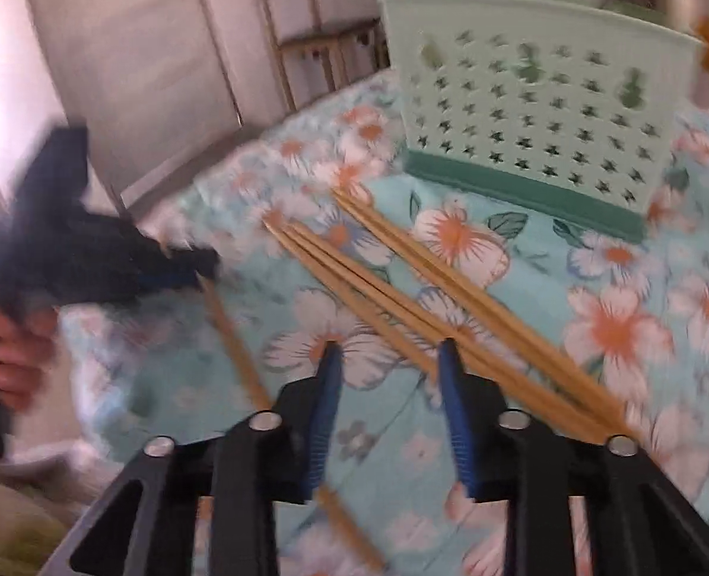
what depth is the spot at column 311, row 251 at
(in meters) 0.233 m
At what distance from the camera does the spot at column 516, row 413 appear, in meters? 0.075 m
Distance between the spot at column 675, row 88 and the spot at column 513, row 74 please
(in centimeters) 8.9 cm
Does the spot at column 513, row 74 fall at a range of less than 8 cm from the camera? no
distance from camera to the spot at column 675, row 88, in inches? 4.0 in
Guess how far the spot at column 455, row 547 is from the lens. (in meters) 0.113 m
